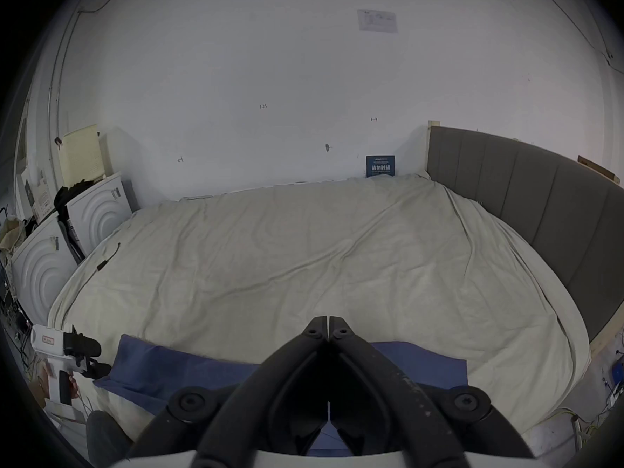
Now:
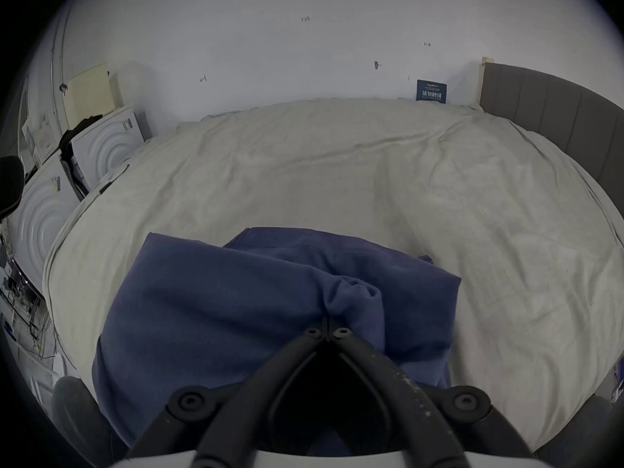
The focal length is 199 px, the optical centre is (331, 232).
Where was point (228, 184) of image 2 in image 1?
[193, 307]
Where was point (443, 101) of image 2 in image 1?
[392, 172]
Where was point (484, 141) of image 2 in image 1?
[393, 242]
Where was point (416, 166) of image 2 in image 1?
[307, 296]
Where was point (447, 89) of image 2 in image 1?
[395, 160]
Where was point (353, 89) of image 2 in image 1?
[308, 172]
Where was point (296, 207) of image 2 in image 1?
[227, 332]
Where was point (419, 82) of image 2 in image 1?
[367, 158]
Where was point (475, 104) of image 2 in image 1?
[423, 171]
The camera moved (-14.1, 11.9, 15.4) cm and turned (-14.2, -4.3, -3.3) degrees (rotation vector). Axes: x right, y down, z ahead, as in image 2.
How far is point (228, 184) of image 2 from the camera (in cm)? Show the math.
In image 1: (193, 307)
Lens distortion: too large to triangulate
Depth ≈ 24.3 cm
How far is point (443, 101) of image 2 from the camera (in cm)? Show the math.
In image 1: (392, 172)
Lens distortion: too large to triangulate
Depth ≈ 82.7 cm
